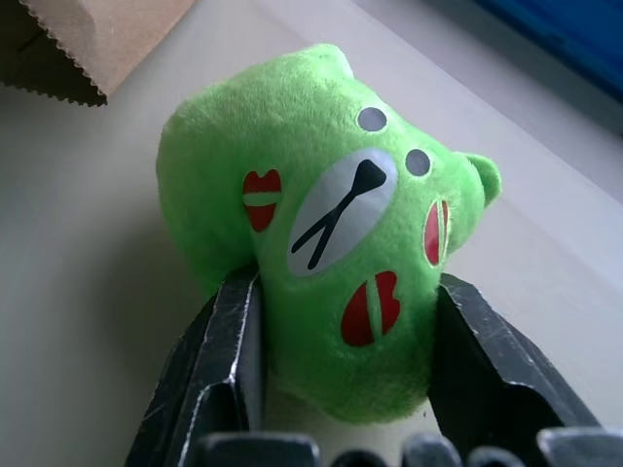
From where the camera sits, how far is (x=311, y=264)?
75 millimetres

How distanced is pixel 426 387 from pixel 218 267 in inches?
2.16

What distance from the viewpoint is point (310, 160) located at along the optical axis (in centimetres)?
8.0

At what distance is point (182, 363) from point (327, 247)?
0.109ft

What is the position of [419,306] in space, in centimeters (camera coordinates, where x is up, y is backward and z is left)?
(-1.4, -7.3, -2.1)

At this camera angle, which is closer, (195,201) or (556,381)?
(556,381)

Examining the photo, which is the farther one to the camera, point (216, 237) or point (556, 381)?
point (216, 237)

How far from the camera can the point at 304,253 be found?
0.08 m

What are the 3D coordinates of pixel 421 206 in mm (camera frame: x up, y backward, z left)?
(5, -75, -23)

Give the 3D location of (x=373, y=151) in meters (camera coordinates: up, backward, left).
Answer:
(0.017, -0.078, -0.014)

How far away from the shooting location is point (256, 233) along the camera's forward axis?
3.36 inches

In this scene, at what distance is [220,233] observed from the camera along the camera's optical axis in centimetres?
9.2

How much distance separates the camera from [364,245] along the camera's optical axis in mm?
73

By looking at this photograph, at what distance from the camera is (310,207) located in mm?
78

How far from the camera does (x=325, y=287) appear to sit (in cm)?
7.3

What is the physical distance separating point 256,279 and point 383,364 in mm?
31

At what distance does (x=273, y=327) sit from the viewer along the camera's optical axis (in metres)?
0.08

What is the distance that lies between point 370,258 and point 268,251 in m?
0.02

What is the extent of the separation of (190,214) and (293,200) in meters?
0.03
